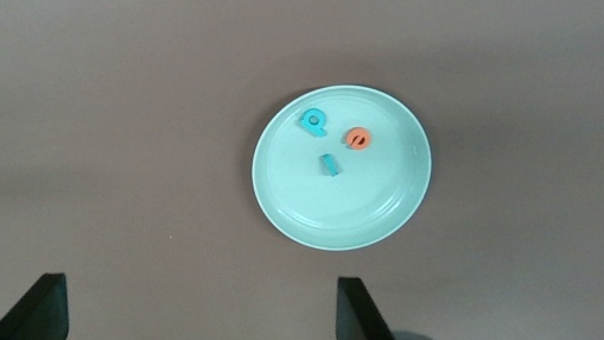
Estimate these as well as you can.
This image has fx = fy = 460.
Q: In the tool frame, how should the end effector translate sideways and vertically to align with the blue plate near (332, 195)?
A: It's 5.0 inches right and 2.9 inches down.
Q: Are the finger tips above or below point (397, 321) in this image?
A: The finger tips appear above point (397, 321) in the image.
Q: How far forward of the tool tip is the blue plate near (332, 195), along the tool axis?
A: The blue plate near (332, 195) is 14.6 inches ahead.
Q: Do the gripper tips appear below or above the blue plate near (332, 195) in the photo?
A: In the photo, the gripper tips are below the blue plate near (332, 195).
